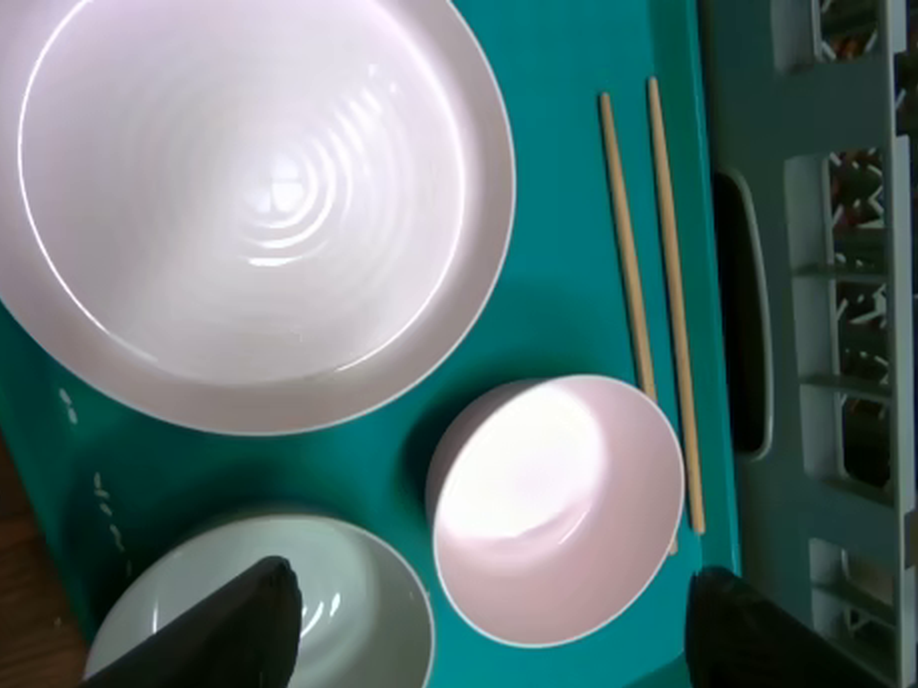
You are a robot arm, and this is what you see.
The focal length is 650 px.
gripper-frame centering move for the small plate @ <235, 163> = left 9.4 cm / up 3.4 cm
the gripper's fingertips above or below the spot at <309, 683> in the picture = above
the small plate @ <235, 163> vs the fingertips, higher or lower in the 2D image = higher
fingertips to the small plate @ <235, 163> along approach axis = 17.0 cm
